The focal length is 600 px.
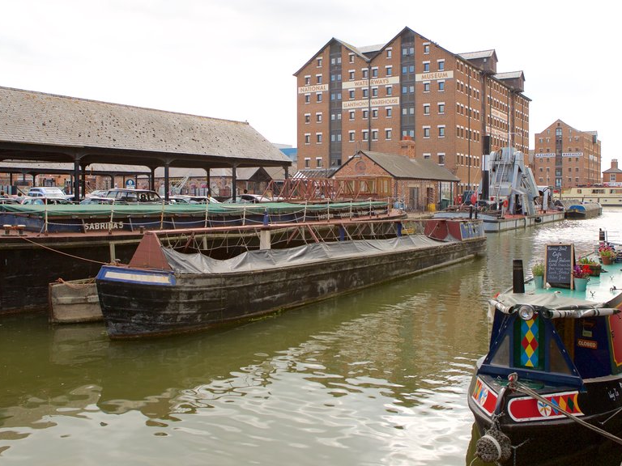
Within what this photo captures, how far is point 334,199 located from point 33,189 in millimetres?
20123

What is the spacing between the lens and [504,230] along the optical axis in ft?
175

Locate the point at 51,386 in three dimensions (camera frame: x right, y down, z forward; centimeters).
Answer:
(-530, 313, 1241)

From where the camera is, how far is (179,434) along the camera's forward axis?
32.9ft

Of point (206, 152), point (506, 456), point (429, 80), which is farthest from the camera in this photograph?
point (429, 80)

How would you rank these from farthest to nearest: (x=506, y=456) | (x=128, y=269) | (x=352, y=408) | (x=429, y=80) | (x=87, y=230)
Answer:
(x=429, y=80) > (x=87, y=230) > (x=128, y=269) > (x=352, y=408) > (x=506, y=456)

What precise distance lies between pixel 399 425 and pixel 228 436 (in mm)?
2875

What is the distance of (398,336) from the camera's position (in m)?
16.2

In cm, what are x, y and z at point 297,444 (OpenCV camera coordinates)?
(-21, 337, 953)

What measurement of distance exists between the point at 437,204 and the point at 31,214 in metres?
54.3

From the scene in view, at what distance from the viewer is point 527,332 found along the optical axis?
8.89 metres

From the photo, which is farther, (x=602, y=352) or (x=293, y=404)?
(x=293, y=404)

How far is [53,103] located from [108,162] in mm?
6253

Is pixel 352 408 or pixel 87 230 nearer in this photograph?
pixel 352 408

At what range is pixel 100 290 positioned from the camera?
592 inches

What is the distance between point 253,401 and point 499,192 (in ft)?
180

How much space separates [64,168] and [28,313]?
111 ft

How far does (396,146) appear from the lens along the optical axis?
3028 inches

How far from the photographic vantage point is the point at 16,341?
1555cm

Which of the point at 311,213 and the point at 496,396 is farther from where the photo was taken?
the point at 311,213

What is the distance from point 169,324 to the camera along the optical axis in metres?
15.6

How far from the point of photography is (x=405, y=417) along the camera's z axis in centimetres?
1051

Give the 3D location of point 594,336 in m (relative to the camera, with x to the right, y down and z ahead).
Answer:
(4.26, 1.55, 8.84)
